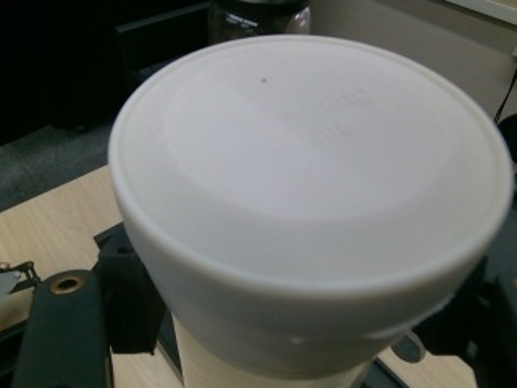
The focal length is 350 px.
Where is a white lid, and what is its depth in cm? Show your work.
Position in the image: (309, 160)
Endpoints: (110, 164), (509, 164)
Size in pixels = 509 − 110 = 399 px
Physical size ≈ 6.7 cm
Depth = focal length × physical size ÷ size in pixels = 350 × 6.7 ÷ 399 = 5.9 cm
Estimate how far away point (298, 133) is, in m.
0.064
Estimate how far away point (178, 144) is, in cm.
6.1
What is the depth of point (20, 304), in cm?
45.9
